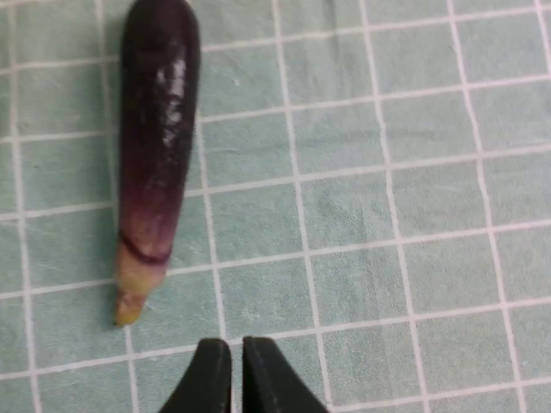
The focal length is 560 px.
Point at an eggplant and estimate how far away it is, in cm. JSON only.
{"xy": [161, 44], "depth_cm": 26.8}
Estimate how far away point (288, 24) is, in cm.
31.4
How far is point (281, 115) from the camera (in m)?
0.31
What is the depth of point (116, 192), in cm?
29.9
